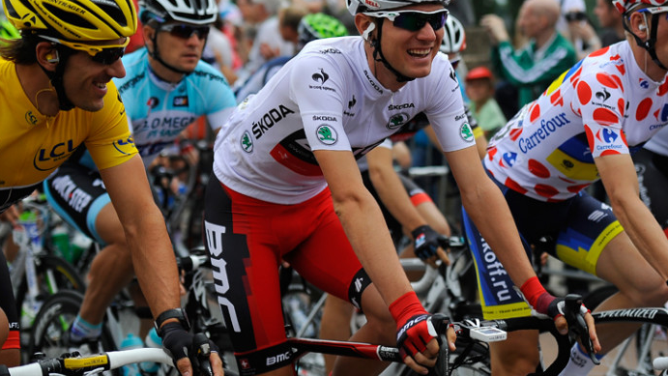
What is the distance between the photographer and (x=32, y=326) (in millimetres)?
5560

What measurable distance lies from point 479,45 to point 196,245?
16.0 feet

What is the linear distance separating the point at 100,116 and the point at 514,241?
1658mm

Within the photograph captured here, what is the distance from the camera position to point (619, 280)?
13.9 feet

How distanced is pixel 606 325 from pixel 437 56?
165cm

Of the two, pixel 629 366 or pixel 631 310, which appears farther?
pixel 629 366

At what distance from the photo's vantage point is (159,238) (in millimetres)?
3375

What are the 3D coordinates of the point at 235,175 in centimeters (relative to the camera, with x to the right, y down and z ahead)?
(-41, -5, 381)

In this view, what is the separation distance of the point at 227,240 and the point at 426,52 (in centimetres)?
112

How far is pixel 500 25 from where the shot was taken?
926 cm

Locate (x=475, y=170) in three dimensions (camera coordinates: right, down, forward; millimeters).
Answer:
(556, -69, 3645)

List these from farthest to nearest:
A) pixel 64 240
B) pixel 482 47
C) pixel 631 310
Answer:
pixel 482 47 → pixel 64 240 → pixel 631 310

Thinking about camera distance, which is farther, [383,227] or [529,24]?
[529,24]

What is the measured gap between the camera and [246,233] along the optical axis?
3768 millimetres

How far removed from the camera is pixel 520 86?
28.8ft

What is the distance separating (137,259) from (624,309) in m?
2.03

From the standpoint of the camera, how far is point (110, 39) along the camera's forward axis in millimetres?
3091

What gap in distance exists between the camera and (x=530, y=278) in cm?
352

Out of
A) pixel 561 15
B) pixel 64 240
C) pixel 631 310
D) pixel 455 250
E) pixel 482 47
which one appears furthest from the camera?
pixel 482 47

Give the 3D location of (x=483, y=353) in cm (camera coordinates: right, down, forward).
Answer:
(67, 74, 415)

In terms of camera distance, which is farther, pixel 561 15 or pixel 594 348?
pixel 561 15

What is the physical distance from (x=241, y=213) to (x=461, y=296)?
173 centimetres

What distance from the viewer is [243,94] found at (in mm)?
7475
